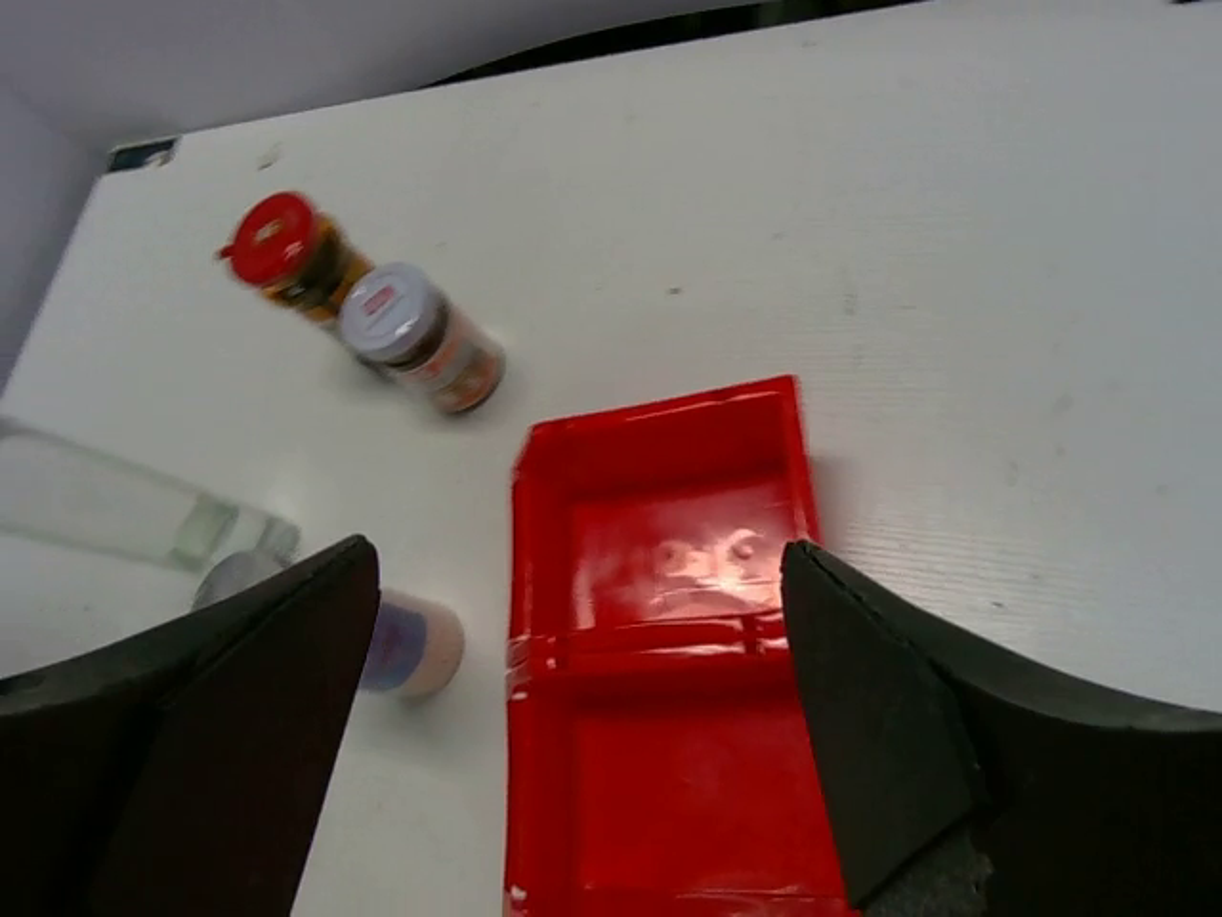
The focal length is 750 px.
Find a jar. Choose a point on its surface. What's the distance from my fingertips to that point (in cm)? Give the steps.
Where the fingertips would meet: at (579, 553), depth ≈ 14.9 cm
Jar: at (401, 323), depth ≈ 43.8 cm
Ahead = object depth − fingertip depth = 43.8 − 14.9 = 28.9 cm
Right of the fingertips ≈ -11.7 cm
Down from the fingertips ≈ -10.2 cm
Total distance = √(ahead² + right² + down²) = √(28.9² + (-11.7)² + (-10.2)²) = 32.8 cm
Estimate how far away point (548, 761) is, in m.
0.387
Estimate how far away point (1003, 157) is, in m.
0.437
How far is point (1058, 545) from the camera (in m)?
0.358
